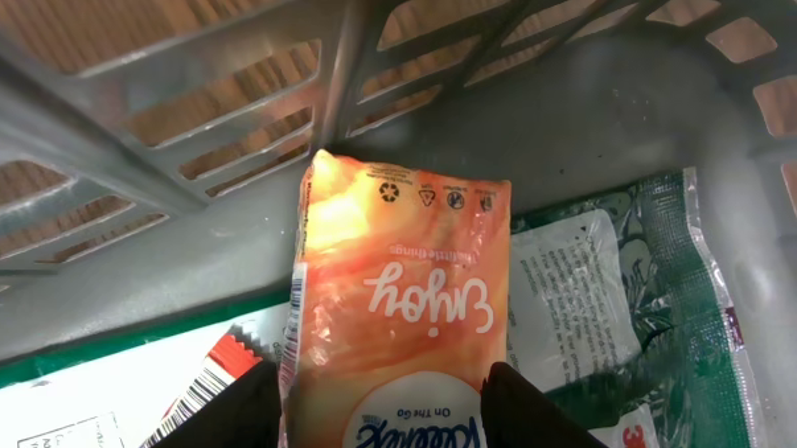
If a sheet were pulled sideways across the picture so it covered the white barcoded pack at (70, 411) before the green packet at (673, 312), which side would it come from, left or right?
Left.
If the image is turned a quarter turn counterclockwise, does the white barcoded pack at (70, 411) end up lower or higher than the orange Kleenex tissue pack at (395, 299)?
Lower.
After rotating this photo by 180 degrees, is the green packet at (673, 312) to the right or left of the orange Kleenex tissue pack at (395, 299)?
Left.
